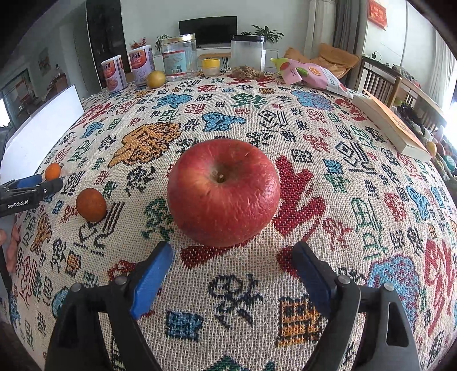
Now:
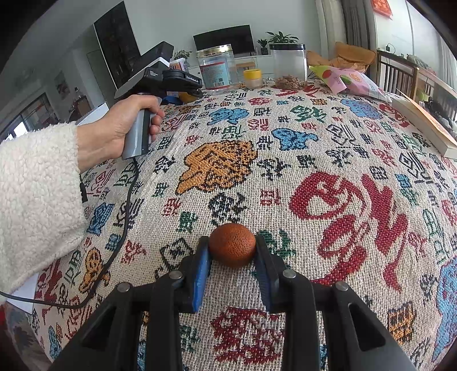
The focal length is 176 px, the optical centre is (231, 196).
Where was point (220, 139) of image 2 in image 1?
[156, 121]
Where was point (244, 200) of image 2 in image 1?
[154, 172]
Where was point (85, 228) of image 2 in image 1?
[41, 198]
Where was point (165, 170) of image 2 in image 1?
[106, 147]
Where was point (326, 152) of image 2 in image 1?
[247, 134]
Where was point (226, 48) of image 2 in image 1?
[189, 37]
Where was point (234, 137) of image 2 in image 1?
[168, 120]
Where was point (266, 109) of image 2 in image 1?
[209, 95]
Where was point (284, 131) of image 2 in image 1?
[214, 115]
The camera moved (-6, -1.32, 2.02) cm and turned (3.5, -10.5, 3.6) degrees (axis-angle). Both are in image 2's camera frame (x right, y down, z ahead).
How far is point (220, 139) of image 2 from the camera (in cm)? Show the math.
Match in image 1: (156, 121)
Lens distortion: too large to triangulate
Depth by eye ≈ 23.7 cm
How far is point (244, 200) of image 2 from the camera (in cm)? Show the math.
Match in image 1: (154, 172)
Lens distortion: too large to triangulate
Depth by eye ≈ 15.9 cm
